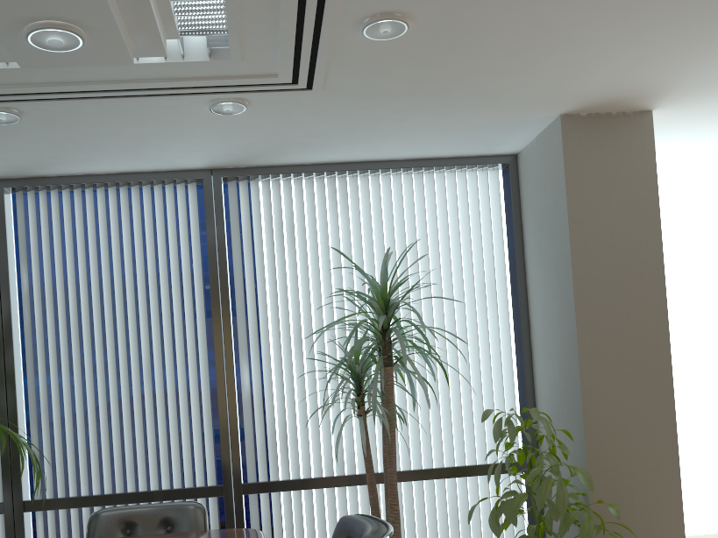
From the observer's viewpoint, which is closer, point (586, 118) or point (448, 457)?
point (586, 118)

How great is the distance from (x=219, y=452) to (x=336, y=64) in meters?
2.91

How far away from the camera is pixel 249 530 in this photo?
3.73m

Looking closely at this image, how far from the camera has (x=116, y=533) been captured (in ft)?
13.0

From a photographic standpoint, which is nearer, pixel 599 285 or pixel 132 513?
pixel 132 513

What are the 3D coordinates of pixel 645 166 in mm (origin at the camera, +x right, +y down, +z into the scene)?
(1809, -639, 5084)

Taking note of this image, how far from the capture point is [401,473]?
548 centimetres

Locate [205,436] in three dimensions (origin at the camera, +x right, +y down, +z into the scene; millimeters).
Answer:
(-1109, 1208, 5454)

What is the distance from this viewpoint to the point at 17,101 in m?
4.08

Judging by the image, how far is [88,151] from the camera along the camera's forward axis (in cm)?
500

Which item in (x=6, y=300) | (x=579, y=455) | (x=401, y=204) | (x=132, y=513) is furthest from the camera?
(x=401, y=204)

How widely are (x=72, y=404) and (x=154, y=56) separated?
9.63ft

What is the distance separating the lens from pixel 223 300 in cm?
549

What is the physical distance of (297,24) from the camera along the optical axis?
3.52 m

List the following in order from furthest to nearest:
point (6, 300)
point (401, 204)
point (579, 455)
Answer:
point (401, 204)
point (6, 300)
point (579, 455)

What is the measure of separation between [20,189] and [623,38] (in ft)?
13.2

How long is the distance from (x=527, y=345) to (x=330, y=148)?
2.00 meters

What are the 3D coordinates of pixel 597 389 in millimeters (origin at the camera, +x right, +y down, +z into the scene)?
(1489, 754, 4837)

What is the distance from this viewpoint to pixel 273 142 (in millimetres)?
5140

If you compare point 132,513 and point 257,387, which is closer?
point 132,513

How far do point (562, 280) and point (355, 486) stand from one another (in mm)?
2049

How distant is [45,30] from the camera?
2922mm

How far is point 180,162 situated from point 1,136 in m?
1.19
